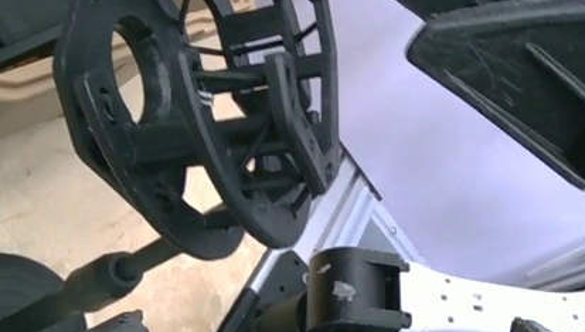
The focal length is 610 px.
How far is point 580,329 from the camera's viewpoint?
0.448 m

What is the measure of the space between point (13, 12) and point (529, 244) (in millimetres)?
636

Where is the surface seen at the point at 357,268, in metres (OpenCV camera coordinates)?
(0.051, 0.079, 0.463)

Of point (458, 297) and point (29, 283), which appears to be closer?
point (29, 283)

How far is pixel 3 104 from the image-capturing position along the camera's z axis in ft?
0.914

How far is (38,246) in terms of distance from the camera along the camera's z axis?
1.460 ft

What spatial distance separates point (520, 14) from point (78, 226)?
0.386 m

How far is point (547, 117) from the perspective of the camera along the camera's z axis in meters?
0.192

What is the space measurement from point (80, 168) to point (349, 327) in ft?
0.797

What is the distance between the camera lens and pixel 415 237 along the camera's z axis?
0.827 m

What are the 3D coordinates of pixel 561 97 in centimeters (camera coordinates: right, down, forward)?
(8.6, -2.2, 18.8)

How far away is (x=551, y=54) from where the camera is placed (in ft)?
0.602

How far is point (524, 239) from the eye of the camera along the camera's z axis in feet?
2.546

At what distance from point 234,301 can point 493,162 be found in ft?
1.218

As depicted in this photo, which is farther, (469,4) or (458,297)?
(458,297)

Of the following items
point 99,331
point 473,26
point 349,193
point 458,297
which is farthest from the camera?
point 349,193

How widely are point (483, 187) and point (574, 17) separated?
609 millimetres

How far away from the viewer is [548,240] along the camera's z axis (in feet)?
2.509

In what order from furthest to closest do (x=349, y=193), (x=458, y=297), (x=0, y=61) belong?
(x=349, y=193)
(x=458, y=297)
(x=0, y=61)

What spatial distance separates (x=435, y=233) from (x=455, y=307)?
0.363 metres

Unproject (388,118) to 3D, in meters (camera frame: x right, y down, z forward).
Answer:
(0.119, -0.057, 0.744)

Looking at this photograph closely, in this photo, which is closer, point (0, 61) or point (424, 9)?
point (424, 9)

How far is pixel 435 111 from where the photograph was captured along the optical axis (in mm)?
720
